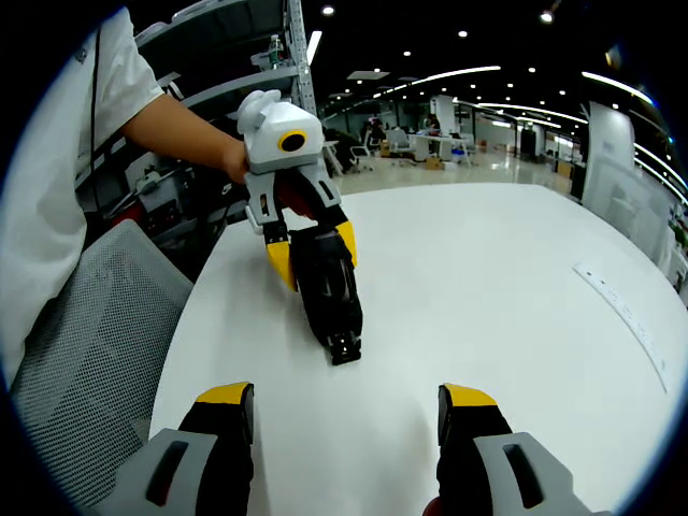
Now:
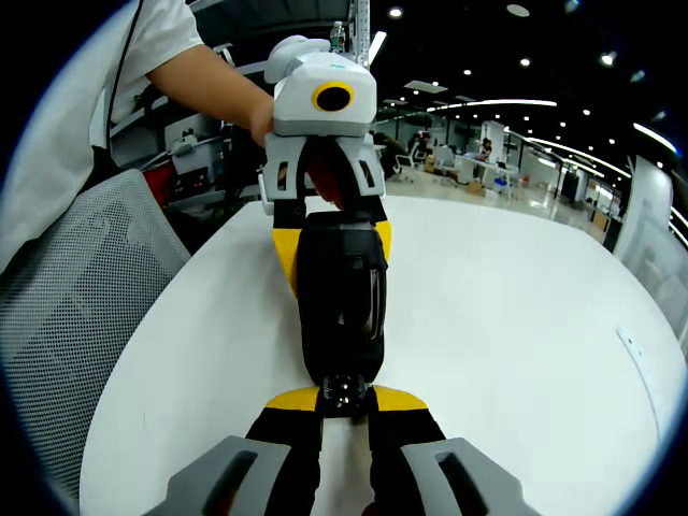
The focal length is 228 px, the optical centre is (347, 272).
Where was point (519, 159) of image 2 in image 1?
[473, 126]
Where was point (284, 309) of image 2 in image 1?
[285, 305]
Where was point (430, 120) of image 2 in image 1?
[378, 106]
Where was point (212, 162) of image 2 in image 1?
[178, 194]
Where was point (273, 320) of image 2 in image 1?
[280, 316]
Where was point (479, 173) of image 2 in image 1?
[435, 148]
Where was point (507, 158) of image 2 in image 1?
[461, 127]
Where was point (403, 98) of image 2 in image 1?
[348, 90]
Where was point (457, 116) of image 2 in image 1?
[404, 97]
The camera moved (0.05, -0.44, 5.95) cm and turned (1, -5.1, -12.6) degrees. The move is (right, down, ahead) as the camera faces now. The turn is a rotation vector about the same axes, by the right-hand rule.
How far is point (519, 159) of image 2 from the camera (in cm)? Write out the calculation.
Same point in image 1: (473, 126)
Lens distortion: too large to triangulate
Depth ≈ 374.7 cm
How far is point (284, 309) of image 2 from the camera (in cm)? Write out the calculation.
Same point in image 1: (285, 305)
Lens distortion: small
Corrected for the turn = (285, 305) rotated by (-1, 5.1, 12.6) degrees = (300, 296)
Shift in x = 300 - 284 = 16 px
Pixels from centre = 300 - 347 = -47 px
Depth = (focal length * move right - pixels from centre * move ahead) / shift = (228 * 0.05 - (-47) * 5.95) / 16 = (11.4 - (-279.65)) / 16 = 291.05 / 16 = 18.2 cm
